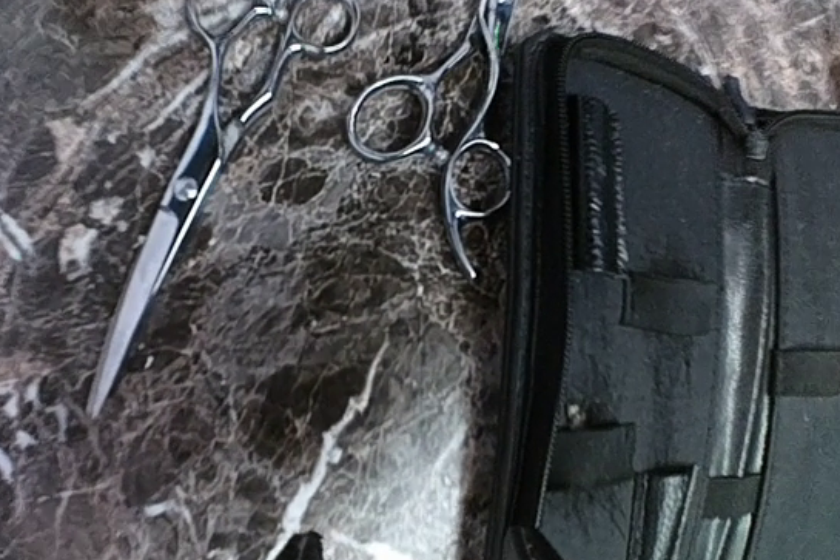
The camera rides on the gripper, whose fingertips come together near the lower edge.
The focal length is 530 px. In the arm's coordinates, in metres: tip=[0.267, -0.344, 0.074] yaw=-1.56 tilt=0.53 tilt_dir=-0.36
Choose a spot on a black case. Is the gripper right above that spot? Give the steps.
Black case: pixel (702, 448)
Spot straight below the gripper: (371, 469)
Gap right in the image: about 0.120 m
Gap up in the image: about -0.006 m (as if seen from straight overhead; perspective puts the point's pixel above the landing spot)
Image right, in the arm's axes = (cos(yaw), sin(yaw)) = (cos(-1.56), sin(-1.56)) = (0.011, -1.000)
Image up, in the arm's axes = (-sin(yaw), cos(yaw)) = (1.000, 0.011)
Move = gap right * image right + gap up * image up = 0.120 * (0.011, -1.000) + (-0.006) * (1.000, 0.011) = (-0.005, -0.120) m
Goal = tip + move = (0.267, -0.344) + (-0.005, -0.120) = (0.262, -0.464) m
Distance to move = sqrt((-0.005)^2 + (-0.120)^2) = 0.120 m
Lined up (within 0.02 m)? 0.120 >= 0.02, so no
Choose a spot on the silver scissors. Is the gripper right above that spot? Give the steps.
Silver scissors: pixel (489, 25)
Spot straight below the gripper: (371, 469)
Gap right in the image: about 0.042 m
Gap up in the image: about 0.144 m
Image right, in the arm's axes = (cos(yaw), sin(yaw)) = (cos(-1.56), sin(-1.56)) = (0.011, -1.000)
Image up, in the arm's axes = (-sin(yaw), cos(yaw)) = (1.000, 0.011)
Move = gap right * image right + gap up * image up = 0.042 * (0.011, -1.000) + 0.144 * (1.000, 0.011) = (0.144, -0.040) m
Goal = tip + move = (0.267, -0.344) + (0.144, -0.040) = (0.411, -0.384) m
Distance to move = sqrt(0.144^2 + (-0.040)^2) = 0.149 m
Lined up (within 0.02 m)? 0.149 >= 0.02, so no
